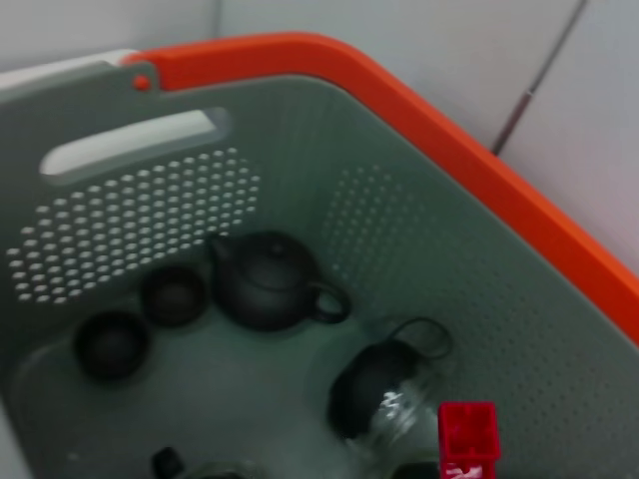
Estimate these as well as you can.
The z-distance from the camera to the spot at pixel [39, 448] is 38 centimeters.
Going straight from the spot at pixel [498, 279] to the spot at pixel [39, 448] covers 30 centimeters.
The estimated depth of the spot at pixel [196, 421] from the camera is 41 centimeters.
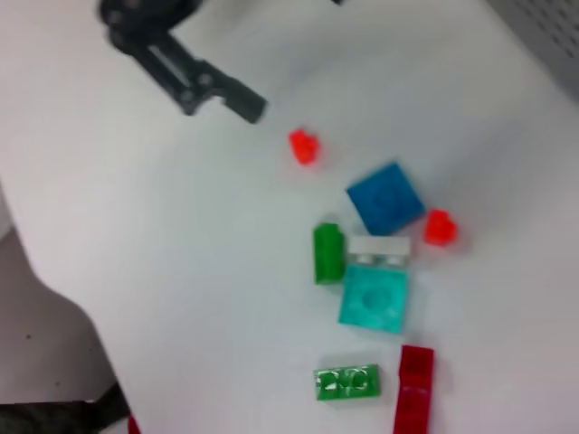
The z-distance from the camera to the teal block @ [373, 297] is 28 centimeters.
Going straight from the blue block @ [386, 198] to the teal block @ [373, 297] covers 5 centimeters.
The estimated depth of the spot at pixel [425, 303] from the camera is 28 centimeters.
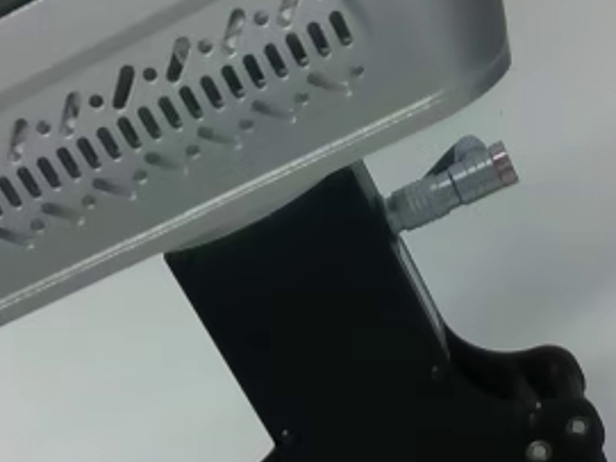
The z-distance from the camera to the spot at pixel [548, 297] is 43 centimeters.
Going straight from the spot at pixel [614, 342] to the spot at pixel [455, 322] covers 5 centimeters.
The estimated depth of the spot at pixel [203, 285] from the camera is 24 centimeters.
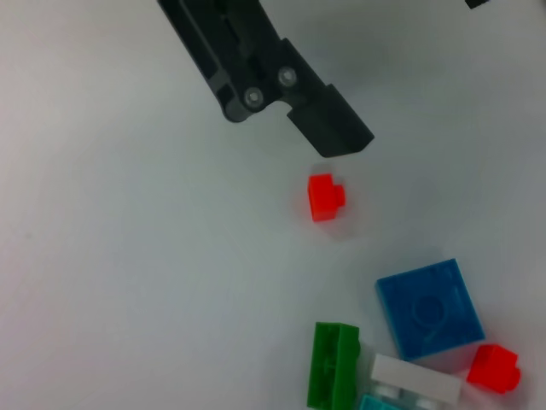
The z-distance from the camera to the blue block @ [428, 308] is 20 centimeters.
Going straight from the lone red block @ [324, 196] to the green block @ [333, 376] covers 7 centimeters.
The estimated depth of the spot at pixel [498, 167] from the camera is 22 centimeters.
